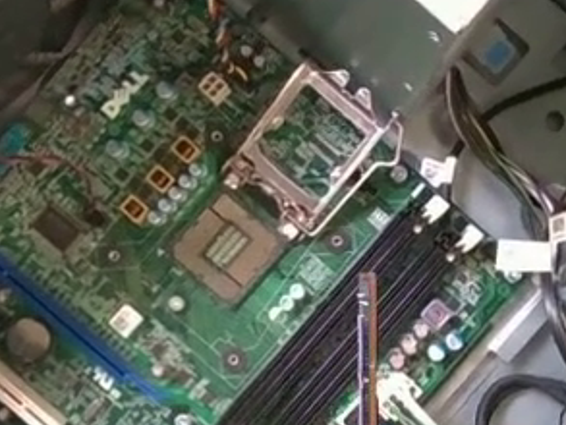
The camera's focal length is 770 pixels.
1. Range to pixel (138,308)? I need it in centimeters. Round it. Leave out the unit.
36
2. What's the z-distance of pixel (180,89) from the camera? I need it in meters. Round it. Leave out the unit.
0.37
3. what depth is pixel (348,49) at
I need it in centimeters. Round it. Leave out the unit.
32
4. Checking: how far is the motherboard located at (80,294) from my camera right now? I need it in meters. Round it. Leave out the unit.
0.37
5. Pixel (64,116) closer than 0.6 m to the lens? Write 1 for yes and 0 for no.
1
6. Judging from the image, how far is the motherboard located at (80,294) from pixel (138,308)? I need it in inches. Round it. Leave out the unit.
1
